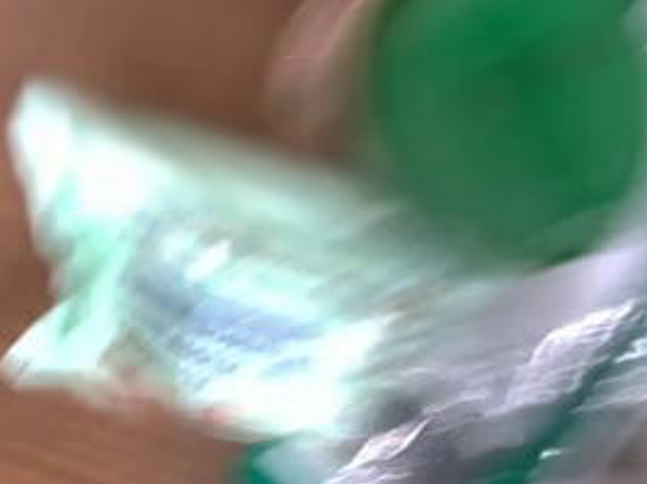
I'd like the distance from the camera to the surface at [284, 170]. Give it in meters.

around 0.205 meters

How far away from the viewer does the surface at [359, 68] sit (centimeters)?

around 20.1 centimeters

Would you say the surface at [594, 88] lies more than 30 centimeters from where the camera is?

no

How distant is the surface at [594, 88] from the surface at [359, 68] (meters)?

around 0.068 meters

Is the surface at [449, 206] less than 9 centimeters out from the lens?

no

